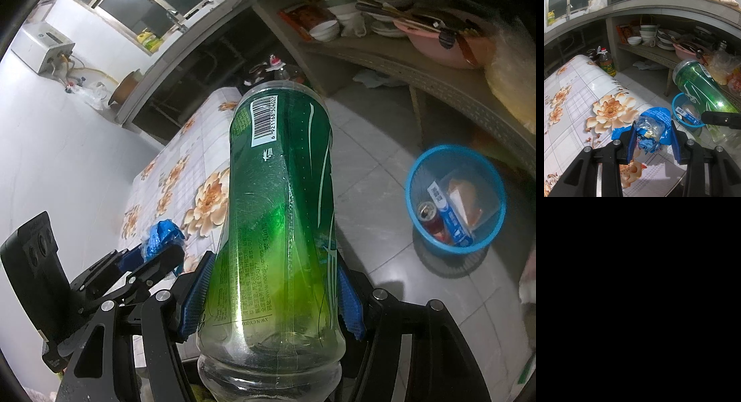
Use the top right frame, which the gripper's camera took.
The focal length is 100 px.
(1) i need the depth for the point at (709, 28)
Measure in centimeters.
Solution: Roughly 48.8 cm
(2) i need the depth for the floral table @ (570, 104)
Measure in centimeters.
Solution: Roughly 23.9 cm
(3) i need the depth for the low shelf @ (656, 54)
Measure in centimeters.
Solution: Roughly 63.3 cm
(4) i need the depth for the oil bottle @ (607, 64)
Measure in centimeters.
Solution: Roughly 93.2 cm
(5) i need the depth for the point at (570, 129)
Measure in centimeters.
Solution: Roughly 18.7 cm
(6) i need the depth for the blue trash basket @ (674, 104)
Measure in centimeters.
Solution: Roughly 56.5 cm
